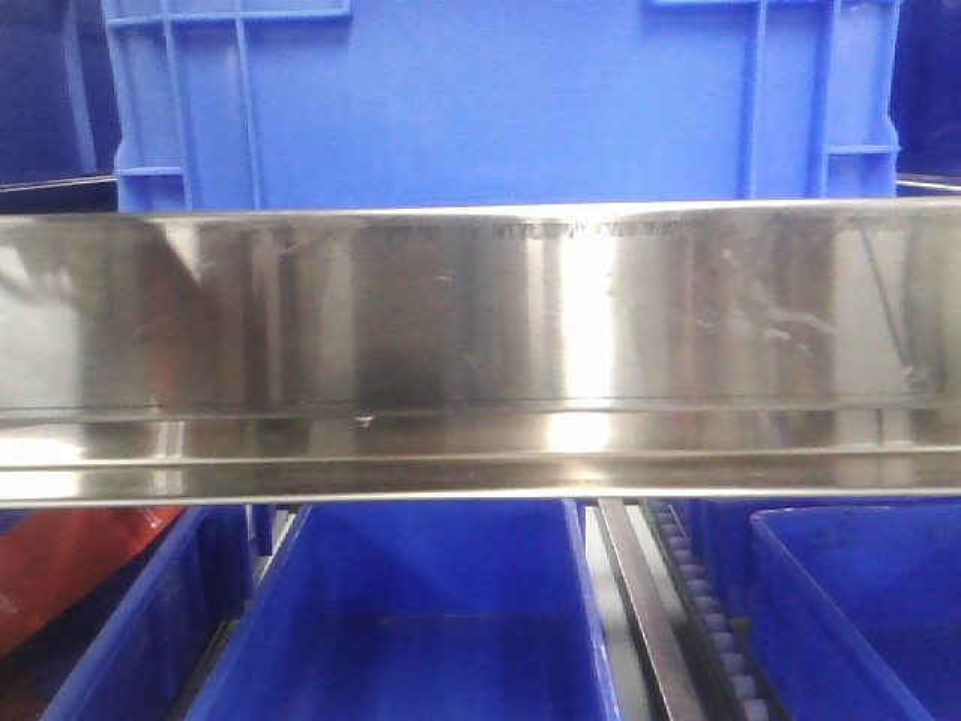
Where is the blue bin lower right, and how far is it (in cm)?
(853, 598), 85.7 cm
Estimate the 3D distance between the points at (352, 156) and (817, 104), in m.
0.182
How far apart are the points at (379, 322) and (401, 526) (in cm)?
69.4
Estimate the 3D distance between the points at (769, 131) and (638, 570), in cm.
78.7
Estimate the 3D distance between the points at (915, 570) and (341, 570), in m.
0.680
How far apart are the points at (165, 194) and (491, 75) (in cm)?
14.0
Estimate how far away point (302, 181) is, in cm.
29.7
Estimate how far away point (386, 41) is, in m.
0.284
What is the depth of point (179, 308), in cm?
24.2
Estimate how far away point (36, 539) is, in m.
0.780
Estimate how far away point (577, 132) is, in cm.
29.1
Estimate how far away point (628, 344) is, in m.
0.245
